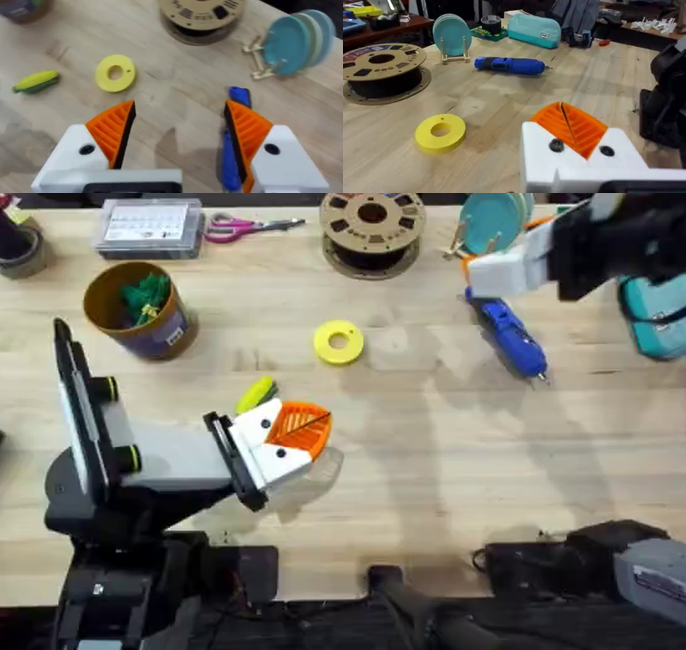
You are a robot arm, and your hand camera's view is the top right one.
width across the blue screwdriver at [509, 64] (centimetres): 4
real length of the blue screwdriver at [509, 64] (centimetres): 21
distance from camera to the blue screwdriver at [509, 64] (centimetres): 56
